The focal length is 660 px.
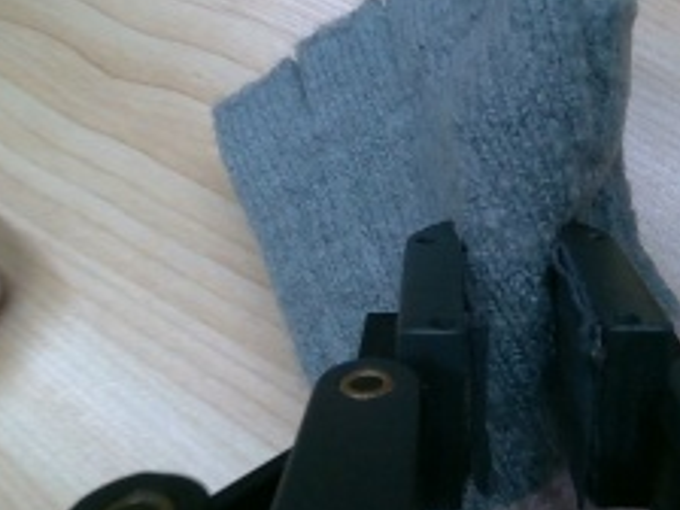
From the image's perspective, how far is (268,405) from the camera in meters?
0.157

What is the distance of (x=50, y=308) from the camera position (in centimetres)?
17.4

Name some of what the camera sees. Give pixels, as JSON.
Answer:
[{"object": "grey fingerless glove", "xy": [447, 153]}]

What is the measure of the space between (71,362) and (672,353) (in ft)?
0.469

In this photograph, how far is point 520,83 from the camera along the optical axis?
0.087 metres

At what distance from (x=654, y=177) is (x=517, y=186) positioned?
77 millimetres

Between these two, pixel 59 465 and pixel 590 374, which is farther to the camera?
pixel 59 465

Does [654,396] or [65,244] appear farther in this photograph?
[65,244]

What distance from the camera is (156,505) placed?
6.1cm

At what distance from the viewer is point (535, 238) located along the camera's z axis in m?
0.090

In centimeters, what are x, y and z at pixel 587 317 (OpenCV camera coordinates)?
(2.9, 0.7, 7.4)

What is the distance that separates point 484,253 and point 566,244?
0.012m

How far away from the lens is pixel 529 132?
8.8 cm

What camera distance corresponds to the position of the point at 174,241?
171 mm

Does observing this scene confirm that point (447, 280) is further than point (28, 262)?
No

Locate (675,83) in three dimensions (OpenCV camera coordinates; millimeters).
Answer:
(83, -43, 151)

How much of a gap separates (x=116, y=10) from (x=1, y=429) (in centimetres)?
11.2

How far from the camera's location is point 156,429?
16.1 centimetres
